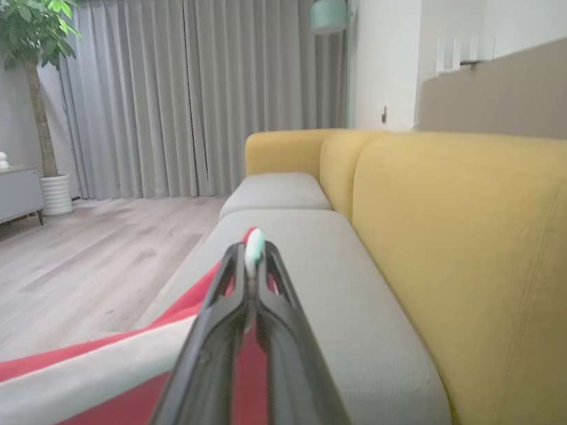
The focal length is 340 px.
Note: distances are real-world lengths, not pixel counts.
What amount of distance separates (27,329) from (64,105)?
120.68 inches

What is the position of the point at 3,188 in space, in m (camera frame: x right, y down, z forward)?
(-1.999, -0.179, 2.223)

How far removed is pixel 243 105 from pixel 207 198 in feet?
3.35

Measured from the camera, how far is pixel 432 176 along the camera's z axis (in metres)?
0.73

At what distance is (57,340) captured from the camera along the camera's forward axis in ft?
3.73

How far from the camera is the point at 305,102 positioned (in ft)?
11.40

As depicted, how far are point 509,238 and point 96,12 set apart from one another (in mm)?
4052

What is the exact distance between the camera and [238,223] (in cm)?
129.9

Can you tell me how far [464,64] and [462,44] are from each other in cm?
41.9

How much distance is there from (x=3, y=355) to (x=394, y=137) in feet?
5.04

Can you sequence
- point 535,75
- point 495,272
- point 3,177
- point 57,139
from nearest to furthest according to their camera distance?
point 495,272 → point 535,75 → point 3,177 → point 57,139

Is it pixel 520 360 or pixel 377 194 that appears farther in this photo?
pixel 377 194

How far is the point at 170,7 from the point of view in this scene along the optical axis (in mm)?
3259

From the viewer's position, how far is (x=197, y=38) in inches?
130.96

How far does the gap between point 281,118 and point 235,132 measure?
1.602ft

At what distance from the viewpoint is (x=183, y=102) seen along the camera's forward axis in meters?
3.46

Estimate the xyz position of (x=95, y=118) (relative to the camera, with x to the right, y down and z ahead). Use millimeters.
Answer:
(-2006, -1005, 3482)

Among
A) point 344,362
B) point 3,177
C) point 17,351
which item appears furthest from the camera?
point 3,177

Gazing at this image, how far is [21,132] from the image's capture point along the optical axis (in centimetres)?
280.5

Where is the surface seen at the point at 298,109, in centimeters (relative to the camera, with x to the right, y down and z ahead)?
(13.7, -102.6, 349.1)

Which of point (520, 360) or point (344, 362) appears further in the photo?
point (344, 362)

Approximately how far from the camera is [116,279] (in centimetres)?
162.7

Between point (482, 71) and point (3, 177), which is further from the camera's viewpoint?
point (3, 177)
